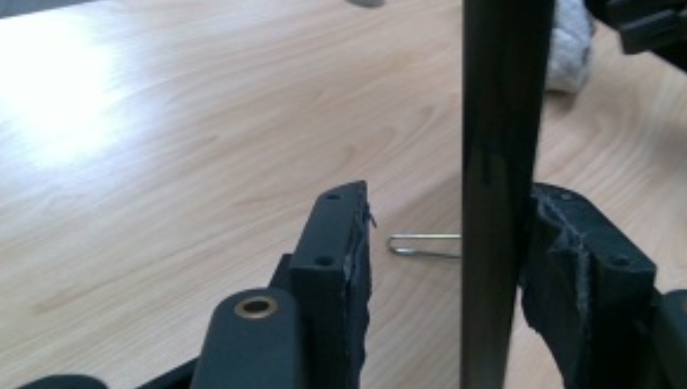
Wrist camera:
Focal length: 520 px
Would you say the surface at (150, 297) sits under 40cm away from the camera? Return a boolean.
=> true
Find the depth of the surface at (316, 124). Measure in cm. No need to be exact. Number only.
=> 39
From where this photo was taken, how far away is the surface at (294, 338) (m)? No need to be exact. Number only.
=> 0.07
